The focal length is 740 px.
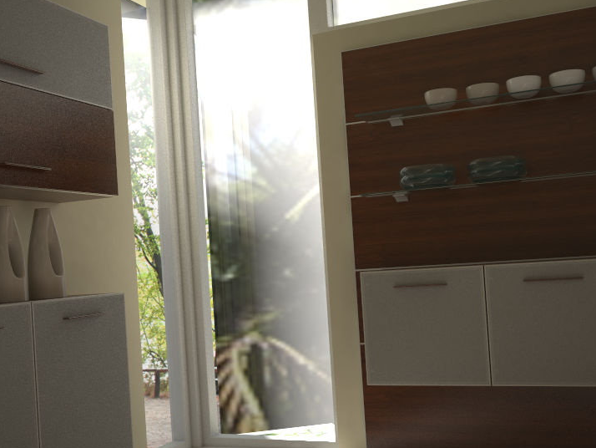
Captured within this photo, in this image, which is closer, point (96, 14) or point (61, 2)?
point (61, 2)

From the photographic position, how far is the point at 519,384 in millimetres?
3377

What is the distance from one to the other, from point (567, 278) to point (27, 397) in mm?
2314

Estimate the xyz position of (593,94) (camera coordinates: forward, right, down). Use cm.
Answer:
(361, 144, -63)

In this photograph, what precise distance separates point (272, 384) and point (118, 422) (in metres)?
1.35

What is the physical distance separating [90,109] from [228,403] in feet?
6.92

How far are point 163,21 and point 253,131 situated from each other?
3.01 feet

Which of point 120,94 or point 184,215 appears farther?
point 184,215

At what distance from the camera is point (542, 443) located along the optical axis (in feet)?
12.0

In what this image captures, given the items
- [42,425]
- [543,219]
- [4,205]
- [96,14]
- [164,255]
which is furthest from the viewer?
[164,255]

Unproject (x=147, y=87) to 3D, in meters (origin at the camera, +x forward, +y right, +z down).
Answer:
(4.50, -0.90, -0.82)

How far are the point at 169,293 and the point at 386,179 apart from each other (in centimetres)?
151

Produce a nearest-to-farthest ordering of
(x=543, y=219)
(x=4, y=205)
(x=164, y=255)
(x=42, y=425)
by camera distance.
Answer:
1. (x=42, y=425)
2. (x=4, y=205)
3. (x=543, y=219)
4. (x=164, y=255)

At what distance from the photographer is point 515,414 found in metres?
3.71

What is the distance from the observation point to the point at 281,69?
446cm

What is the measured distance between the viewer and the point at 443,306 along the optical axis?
353 cm

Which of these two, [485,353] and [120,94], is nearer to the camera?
[485,353]

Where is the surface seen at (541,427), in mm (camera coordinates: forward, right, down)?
(3659, 1222, 1020)

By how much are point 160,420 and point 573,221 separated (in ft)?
8.38

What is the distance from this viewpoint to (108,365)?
10.6 ft

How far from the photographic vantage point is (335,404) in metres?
4.26

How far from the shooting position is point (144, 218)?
4358 millimetres

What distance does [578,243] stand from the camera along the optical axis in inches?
142
